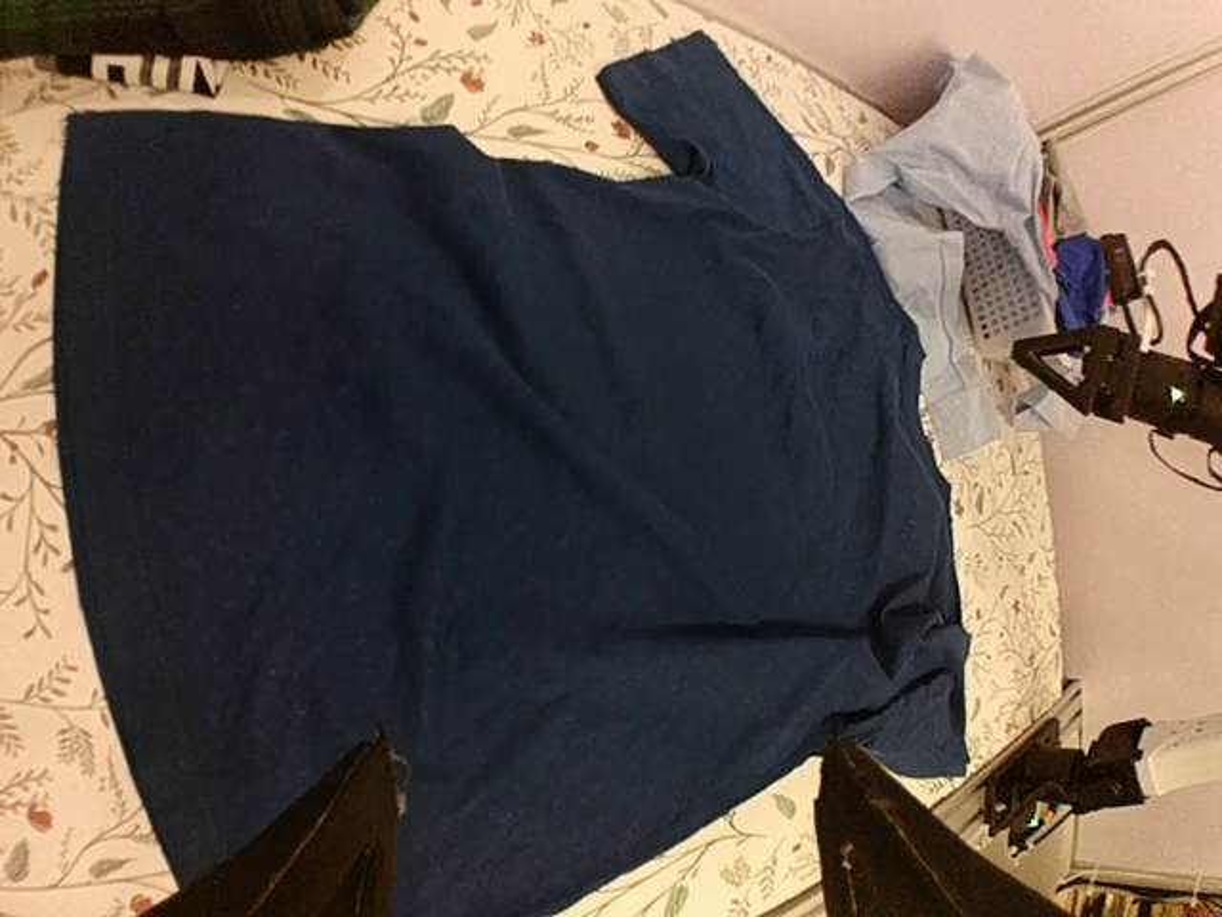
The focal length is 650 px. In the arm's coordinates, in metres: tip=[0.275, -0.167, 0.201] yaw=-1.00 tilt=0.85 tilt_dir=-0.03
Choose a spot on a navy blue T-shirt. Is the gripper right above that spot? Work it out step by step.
Navy blue T-shirt: at (527, 467)
Where the gripper would land: (358, 659)
Offset right in the image ≈ 0.079 m
Offset up in the image ≈ 0.092 m
Image right, in the arm's axes = (cos(yaw), sin(yaw)) = (cos(-1.00), sin(-1.00)) = (0.540, -0.841)
Image up, in the arm's axes = (-sin(yaw), cos(yaw)) = (0.841, 0.540)
Move = offset right · image right + offset up · image up = 0.079 · (0.540, -0.841) + 0.092 · (0.841, 0.540) = (0.120, -0.017) m
New position = tip + move = (0.275, -0.167) + (0.120, -0.017) = (0.395, -0.184) m
Length of the move = √(0.120² + (-0.017)²) = 0.121 m
Lined up (within 0.02 m)? 0.121 ≥ 0.02, so no
